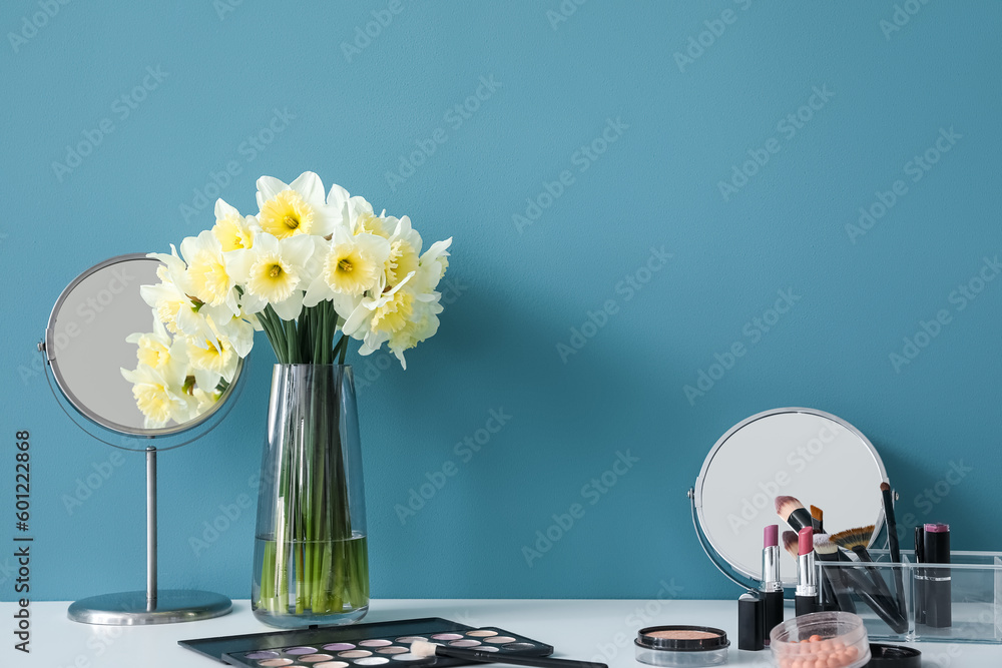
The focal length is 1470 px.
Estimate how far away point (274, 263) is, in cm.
123.0
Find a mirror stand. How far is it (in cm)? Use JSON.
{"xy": [152, 595], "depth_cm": 131.5}
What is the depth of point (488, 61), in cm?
140.0
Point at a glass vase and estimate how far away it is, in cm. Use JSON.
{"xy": [311, 503], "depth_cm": 125.1}
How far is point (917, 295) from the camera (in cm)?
138.0
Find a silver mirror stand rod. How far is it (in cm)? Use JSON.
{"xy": [150, 528], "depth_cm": 134.0}
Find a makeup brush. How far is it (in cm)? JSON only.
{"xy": [893, 542], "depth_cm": 122.9}
